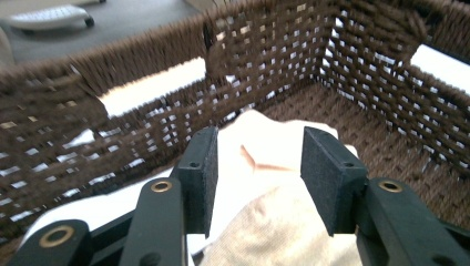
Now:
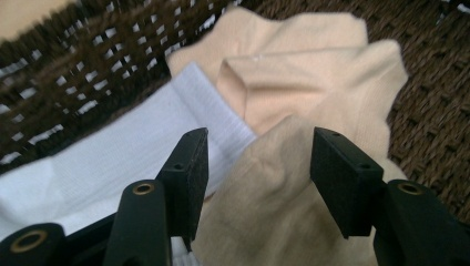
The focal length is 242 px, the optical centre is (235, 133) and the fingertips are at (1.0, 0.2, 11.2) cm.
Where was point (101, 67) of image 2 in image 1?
[158, 137]
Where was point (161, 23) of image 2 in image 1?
[202, 115]
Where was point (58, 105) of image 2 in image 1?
[122, 159]
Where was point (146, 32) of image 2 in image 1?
[193, 119]
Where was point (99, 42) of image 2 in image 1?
[164, 122]
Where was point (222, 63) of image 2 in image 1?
[240, 147]
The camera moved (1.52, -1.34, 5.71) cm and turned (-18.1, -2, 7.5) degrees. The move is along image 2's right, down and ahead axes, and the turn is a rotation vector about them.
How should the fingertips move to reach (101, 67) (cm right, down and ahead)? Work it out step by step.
Same point in image 1: (158, 137)
Lens distortion: small
Without the rotation = (158, 137) rotated by (18.1, 2, -7.5) degrees = (161, 69)
Disparity in x = 161 − 101 = 60 px
Pixels from centre = 161 − 235 = -74 px
Depth = (focal length × move right − pixels from centre × move ahead) ÷ disparity = (242 × 1.52 − (-74) × 5.71) ÷ 60 = (367.84 − (-422.54)) ÷ 60 = 790.38 ÷ 60 = 13.2 cm
Right of the camera = (x − centre x) × depth ÷ focal length = (101 − 235) × 13.2 ÷ 242 = -7.3 cm
Down from the camera = (y − centre y) × depth ÷ focal length = (67 − 133) × 13.2 ÷ 242 = -3.6 cm
Offset = (right, down, depth) − fingertips = (-7.3, -3.6, 13.2) − (1.0, 0.2, 11.2) = (-8.3, -3.8, 2.0) cm
Would closing now pinch that exact spot? no
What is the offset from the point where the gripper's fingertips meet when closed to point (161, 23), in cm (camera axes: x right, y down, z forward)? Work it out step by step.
Same point in image 1: (202, 115)
Lens distortion: small
Without the rotation = (202, 115) rotated by (18.1, 2, -7.5) degrees = (201, 38)
Disparity in x = 201 − 161 = 40 px
Pixels from centre = 201 − 235 = -34 px
Depth = (focal length × move right − pixels from centre × move ahead) ÷ disparity = (242 × 1.52 − (-34) × 5.71) ÷ 40 = (367.84 − (-194.14)) ÷ 40 = 561.98 ÷ 40 = 14.0 cm
Right of the camera = (x − centre x) × depth ÷ focal length = (161 − 235) × 14.0 ÷ 242 = -4.3 cm
Down from the camera = (y − centre y) × depth ÷ focal length = (23 − 133) × 14.0 ÷ 242 = -6.4 cm
Offset = (right, down, depth) − fingertips = (-4.3, -6.4, 14.0) − (1.0, 0.2, 11.2) = (-5.3, -6.6, 2.8) cm
Would closing now pinch that exact spot? no
